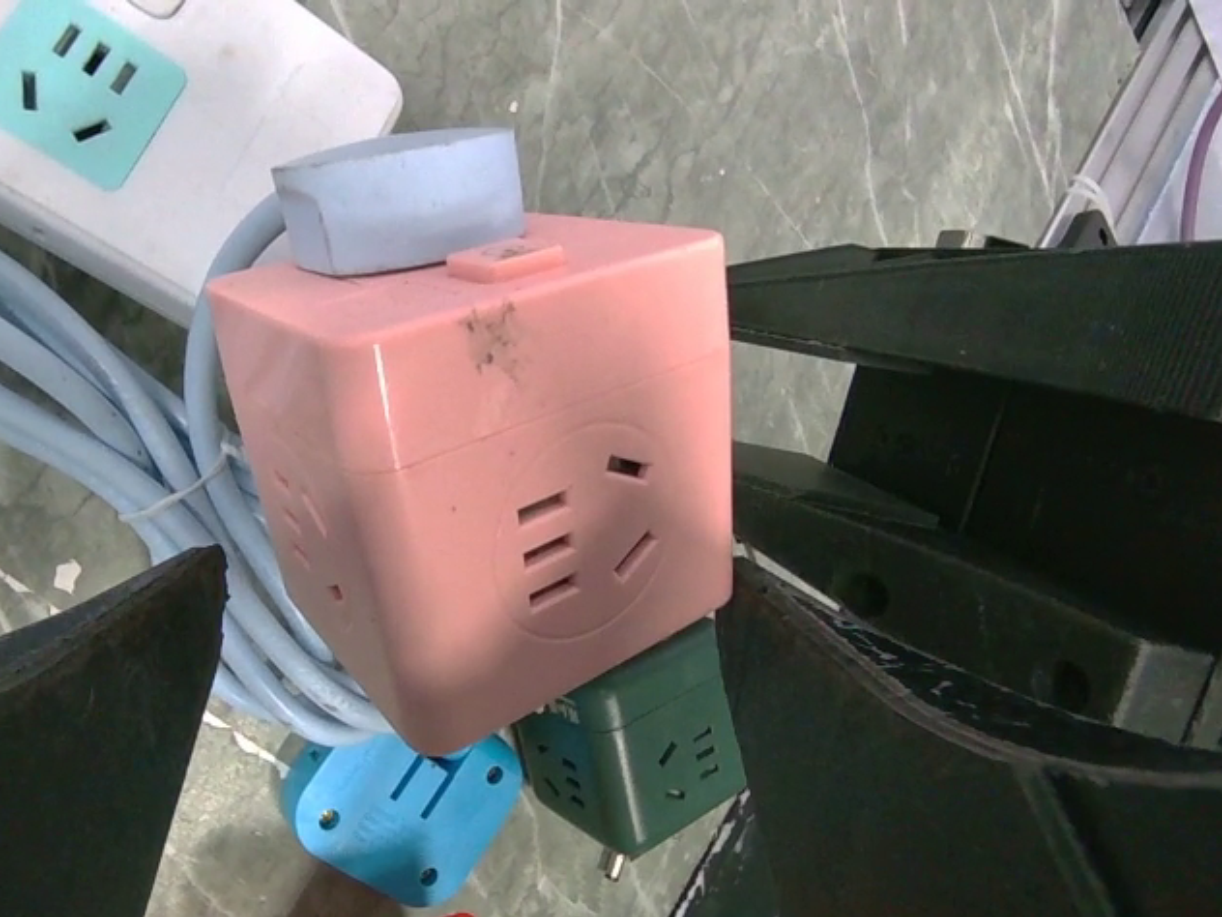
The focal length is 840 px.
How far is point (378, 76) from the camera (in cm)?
20.7
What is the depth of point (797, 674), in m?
0.106
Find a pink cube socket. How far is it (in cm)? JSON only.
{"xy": [484, 397], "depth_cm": 9.7}
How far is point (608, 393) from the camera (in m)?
0.107
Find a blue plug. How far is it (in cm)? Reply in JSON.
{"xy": [399, 813], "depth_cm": 24.8}
